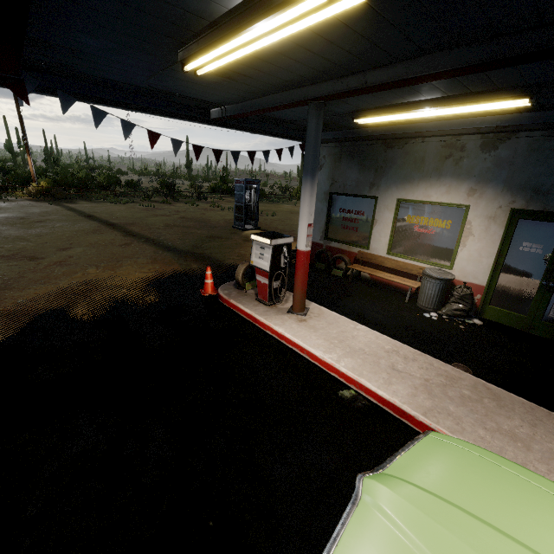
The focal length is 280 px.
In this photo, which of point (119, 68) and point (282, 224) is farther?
point (282, 224)

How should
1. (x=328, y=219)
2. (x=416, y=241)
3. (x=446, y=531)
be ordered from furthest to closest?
(x=328, y=219)
(x=416, y=241)
(x=446, y=531)

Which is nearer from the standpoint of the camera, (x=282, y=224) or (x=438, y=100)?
(x=438, y=100)

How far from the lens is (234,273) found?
870 cm

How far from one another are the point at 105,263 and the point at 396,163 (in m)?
9.20

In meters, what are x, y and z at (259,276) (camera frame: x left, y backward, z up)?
(0.39, -6.12, 0.01)

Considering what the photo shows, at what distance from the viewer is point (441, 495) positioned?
73.7 inches

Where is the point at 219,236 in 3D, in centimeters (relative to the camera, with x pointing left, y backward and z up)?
(282, -1359, 197)

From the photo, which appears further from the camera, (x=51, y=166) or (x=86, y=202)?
(x=51, y=166)

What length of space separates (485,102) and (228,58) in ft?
13.4

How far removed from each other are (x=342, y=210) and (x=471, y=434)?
22.9 ft

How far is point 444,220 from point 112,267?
9.44 meters

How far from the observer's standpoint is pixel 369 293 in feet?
25.2

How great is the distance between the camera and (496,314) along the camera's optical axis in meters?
6.44

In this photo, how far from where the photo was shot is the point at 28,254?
30.1 feet

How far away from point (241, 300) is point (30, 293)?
16.5 ft

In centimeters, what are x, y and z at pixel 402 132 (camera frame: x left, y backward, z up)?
(-314, -695, 364)

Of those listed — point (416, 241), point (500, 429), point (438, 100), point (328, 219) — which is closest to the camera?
point (500, 429)

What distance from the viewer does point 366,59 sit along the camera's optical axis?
339 centimetres

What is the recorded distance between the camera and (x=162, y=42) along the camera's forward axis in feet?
10.7

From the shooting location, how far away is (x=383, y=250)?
8125 millimetres

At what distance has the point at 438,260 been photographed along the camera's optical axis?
280 inches

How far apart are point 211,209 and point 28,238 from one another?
44.2ft
